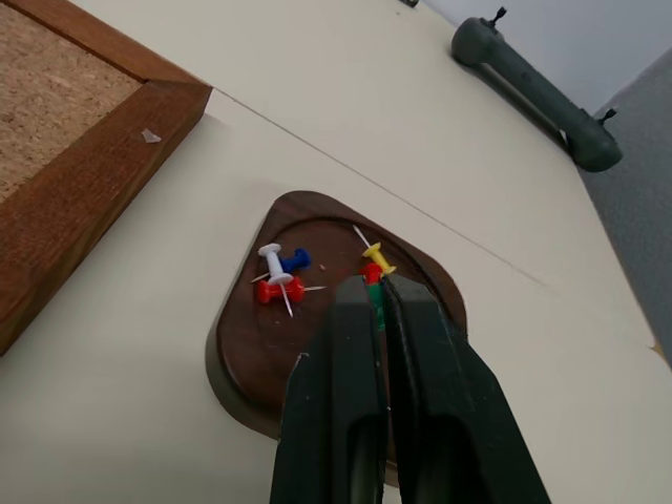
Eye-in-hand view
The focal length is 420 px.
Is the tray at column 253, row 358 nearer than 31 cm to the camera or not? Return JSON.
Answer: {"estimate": true}
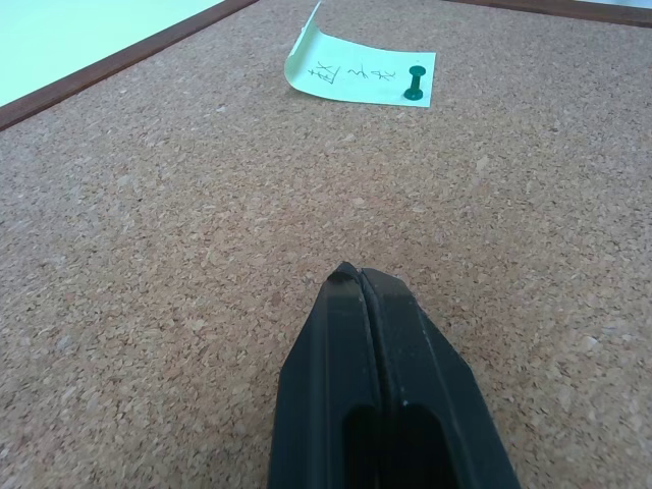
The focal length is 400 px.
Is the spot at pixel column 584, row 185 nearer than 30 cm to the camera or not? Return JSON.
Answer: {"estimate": true}
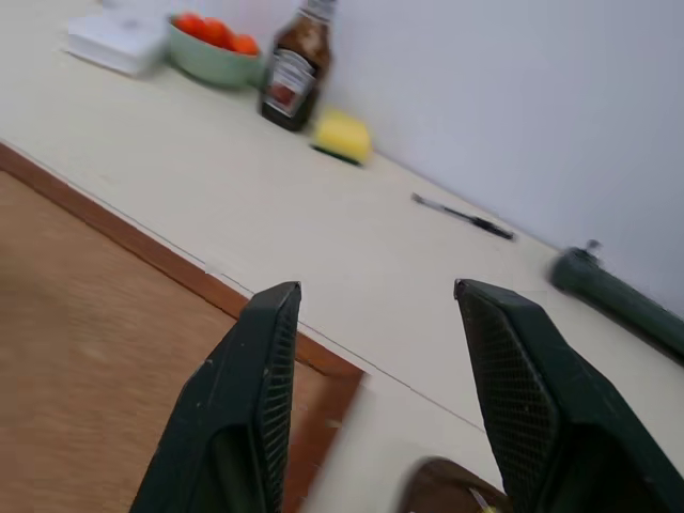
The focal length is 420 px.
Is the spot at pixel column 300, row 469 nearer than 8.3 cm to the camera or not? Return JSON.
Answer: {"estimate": false}
